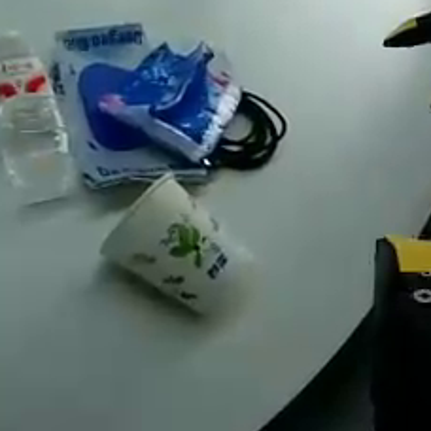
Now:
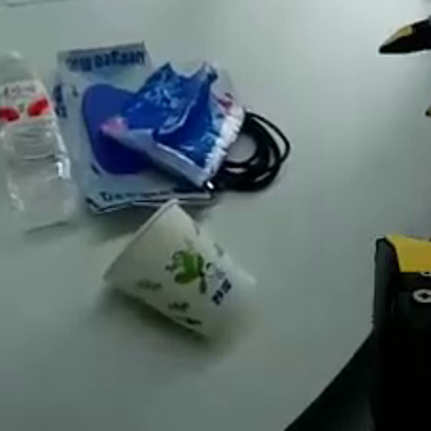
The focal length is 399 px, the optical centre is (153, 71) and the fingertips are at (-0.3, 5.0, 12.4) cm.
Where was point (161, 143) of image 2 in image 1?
[158, 119]
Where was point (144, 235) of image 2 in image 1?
[139, 208]
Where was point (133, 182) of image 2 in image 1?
[130, 158]
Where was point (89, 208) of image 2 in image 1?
[86, 183]
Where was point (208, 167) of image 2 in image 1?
[205, 143]
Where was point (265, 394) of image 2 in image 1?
[262, 370]
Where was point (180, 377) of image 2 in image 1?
[175, 353]
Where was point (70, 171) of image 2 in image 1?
[68, 145]
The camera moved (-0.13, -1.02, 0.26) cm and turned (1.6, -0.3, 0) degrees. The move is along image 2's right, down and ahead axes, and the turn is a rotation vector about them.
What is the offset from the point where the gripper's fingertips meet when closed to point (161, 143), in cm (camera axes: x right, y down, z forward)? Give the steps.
Match in image 1: (158, 119)
Lens distortion: small
Without the rotation = (158, 119) rotated by (-1.6, 0.3, 0) degrees = (160, 130)
Shift in y = 130 - 143 = -13 px
Pixels from centre = 130 - 71 = 59 px
Depth = (focal length * move down - pixels from centre * move ahead) / shift = (399 * (-1.02) - 59 * 0.26) / (-13) = (-406.98 - 15.34) / (-13) = -422.32 / (-13) = 32.5 cm
Right of the camera = (x - centre x) * depth / focal length = (161 - 153) * 32.5 / 399 = 0.7 cm
Down from the camera = (y - centre y) * depth / focal length = (143 - 71) * 32.5 / 399 = 5.9 cm
From the fingertips = (right, down, depth) - fingertips = (0.7, 5.9, 32.5) - (-0.3, 5.0, 12.4) = (1.0, 0.9, 20.1) cm
Between the fingers? no
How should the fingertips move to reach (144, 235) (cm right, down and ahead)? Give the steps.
Match in image 1: (139, 208)
Lens distortion: too large to triangulate
Depth: about 23.0 cm
Right of the camera: about -0.5 cm
Down from the camera: about 10.0 cm
From the fingertips = (right, down, depth) - fingertips = (-0.5, 10.0, 23.0) - (-0.3, 5.0, 12.4) = (-0.2, 5.0, 10.6) cm
Between the fingers? no
